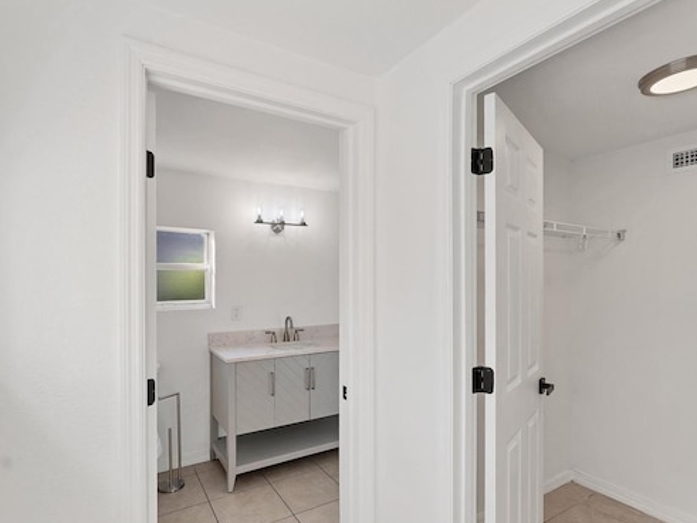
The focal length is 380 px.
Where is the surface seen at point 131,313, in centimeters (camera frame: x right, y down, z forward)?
(-65, 16, 112)

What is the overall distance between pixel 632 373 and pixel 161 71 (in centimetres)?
300

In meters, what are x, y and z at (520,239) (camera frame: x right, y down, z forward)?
(0.68, -0.08, 1.52)

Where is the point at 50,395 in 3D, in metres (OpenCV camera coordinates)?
(-0.82, 0.37, 1.02)

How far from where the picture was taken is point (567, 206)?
277 cm

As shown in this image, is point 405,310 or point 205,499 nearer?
point 405,310

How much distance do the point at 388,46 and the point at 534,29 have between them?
1.82ft

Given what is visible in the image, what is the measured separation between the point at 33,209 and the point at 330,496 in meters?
2.41

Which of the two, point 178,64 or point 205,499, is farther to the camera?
point 205,499

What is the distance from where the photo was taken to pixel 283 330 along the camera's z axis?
349 cm

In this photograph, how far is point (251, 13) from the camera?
1.27m

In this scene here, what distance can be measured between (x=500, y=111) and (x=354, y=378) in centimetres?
120

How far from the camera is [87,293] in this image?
1081 mm

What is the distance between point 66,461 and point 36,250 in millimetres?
589

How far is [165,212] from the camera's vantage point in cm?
303

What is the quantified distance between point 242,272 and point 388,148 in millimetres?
2117

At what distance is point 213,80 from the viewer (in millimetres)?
1312

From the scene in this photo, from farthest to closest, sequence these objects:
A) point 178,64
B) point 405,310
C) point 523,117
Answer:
1. point 523,117
2. point 405,310
3. point 178,64

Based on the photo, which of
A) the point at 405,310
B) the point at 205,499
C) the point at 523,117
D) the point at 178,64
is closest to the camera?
the point at 178,64

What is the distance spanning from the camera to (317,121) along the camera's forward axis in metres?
1.59

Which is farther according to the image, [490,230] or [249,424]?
[249,424]

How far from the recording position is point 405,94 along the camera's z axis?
1552 mm

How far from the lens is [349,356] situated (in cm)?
167
